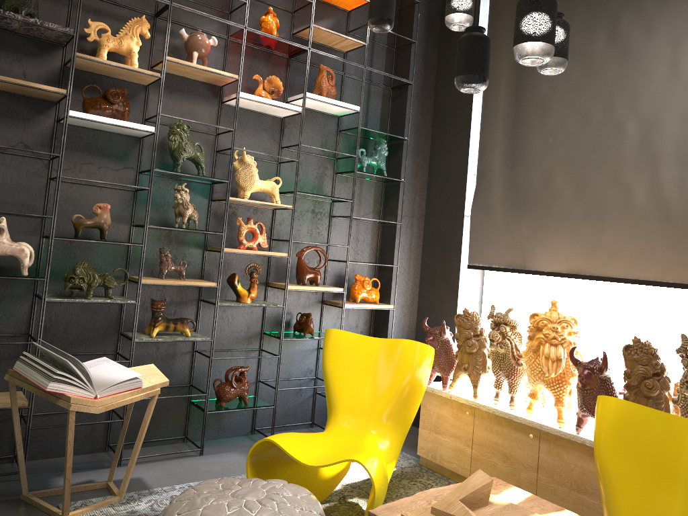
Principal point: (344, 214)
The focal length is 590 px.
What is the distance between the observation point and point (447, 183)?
477cm

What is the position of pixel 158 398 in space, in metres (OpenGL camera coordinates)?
(-1.10, -1.09, -3.54)

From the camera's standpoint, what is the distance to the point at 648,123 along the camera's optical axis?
138 inches

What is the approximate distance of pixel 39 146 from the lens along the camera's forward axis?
11.2 ft

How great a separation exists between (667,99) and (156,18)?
10.3 feet

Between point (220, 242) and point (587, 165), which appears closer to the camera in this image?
point (587, 165)

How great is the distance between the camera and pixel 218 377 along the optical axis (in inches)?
160

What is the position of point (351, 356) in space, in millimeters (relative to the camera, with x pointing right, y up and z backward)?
(44, -800, -3359)

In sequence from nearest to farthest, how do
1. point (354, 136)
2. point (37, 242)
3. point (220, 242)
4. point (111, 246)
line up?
point (37, 242) → point (111, 246) → point (220, 242) → point (354, 136)

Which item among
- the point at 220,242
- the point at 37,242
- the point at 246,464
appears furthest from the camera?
the point at 220,242

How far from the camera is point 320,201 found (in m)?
4.55

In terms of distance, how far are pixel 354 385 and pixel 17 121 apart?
2401 mm

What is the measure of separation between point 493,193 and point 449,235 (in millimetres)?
519

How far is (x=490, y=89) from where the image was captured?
4527mm

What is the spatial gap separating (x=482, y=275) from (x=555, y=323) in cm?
160

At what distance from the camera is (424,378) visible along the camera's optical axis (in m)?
3.25

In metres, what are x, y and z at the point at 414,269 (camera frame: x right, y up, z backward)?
(0.58, -0.44, -4.87)

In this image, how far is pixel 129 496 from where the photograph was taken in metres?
3.02

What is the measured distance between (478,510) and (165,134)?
9.21 feet

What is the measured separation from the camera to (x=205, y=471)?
3458 mm

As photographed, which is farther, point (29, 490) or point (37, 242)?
point (37, 242)

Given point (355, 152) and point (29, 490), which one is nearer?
point (29, 490)

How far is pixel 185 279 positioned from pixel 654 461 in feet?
8.90
